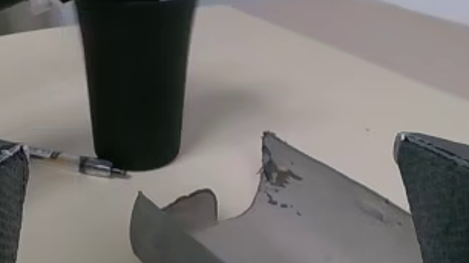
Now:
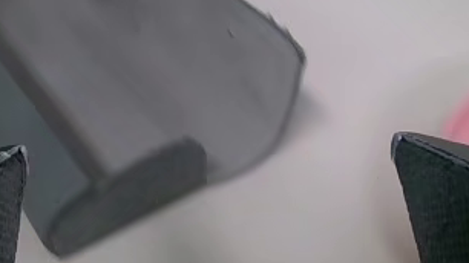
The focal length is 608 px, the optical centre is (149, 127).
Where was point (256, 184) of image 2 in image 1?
out of view
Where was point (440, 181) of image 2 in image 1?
on the gripper
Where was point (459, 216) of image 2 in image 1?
on the gripper
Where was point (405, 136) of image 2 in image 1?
on the gripper
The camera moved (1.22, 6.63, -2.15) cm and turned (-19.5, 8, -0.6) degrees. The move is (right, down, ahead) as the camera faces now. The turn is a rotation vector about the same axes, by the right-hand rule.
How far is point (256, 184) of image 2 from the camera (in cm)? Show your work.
Match in image 1: out of view, so can't triangulate
Depth ~ 22.3 cm
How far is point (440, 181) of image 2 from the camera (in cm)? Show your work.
Match in image 1: it moves with the camera, so can't triangulate
Depth ~ 8.7 cm
